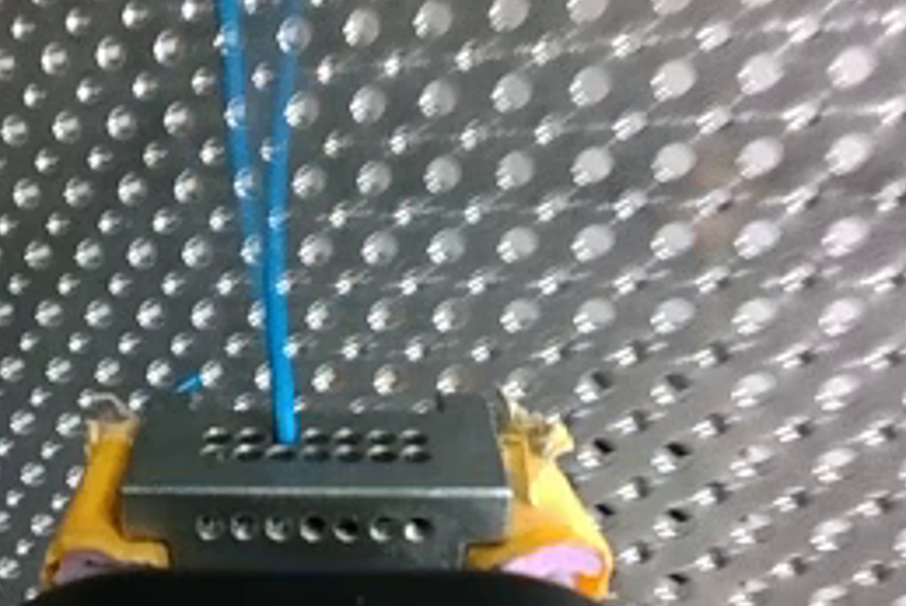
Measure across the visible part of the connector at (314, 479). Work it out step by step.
True size: about 4.2 cm
Endpoints: (120, 479), (505, 479)
Size in the image = 505 - 120 = 385 px
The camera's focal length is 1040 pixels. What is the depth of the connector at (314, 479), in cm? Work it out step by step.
Depth = focal length * true size / size in the image = 1040 * 4.2 / 385 = 11.3 cm
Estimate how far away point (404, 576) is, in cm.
8.9
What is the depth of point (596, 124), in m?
0.272
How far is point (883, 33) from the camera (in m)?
0.242
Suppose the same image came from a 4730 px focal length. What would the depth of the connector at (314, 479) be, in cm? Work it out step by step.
Depth = focal length * true size / size in the image = 4730 * 4.2 / 385 = 51.6 cm
